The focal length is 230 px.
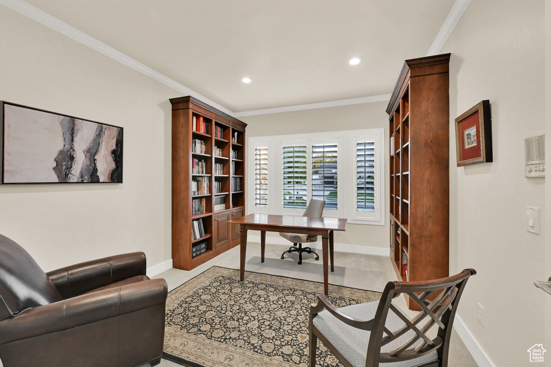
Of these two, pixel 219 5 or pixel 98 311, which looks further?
pixel 219 5

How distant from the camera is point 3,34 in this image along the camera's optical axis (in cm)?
185

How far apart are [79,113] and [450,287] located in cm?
330

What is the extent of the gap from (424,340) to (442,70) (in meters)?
2.30

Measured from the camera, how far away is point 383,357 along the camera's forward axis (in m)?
1.05

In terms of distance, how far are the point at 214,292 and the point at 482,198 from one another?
267cm

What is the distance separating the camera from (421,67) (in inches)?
88.4

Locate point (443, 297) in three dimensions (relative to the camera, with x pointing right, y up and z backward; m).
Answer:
(0.76, -0.52, -1.06)

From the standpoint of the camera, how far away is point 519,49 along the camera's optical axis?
126 cm

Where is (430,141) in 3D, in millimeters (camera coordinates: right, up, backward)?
(1482, 402, -2240)

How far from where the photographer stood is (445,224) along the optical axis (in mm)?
2215

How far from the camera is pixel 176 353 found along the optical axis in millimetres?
1771

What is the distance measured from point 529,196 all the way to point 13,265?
2.79 m

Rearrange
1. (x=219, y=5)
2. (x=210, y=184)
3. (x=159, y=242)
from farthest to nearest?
(x=210, y=184) > (x=159, y=242) > (x=219, y=5)

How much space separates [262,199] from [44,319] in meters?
3.88

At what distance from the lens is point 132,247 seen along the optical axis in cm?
293

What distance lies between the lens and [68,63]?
227 centimetres

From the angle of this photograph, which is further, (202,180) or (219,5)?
(202,180)

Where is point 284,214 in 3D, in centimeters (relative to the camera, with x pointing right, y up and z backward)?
(18, -63, -480)

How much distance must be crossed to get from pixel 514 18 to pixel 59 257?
3.86 meters

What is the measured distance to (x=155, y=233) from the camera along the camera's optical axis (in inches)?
129

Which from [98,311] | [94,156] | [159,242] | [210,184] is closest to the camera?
[98,311]

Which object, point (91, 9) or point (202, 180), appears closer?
point (91, 9)
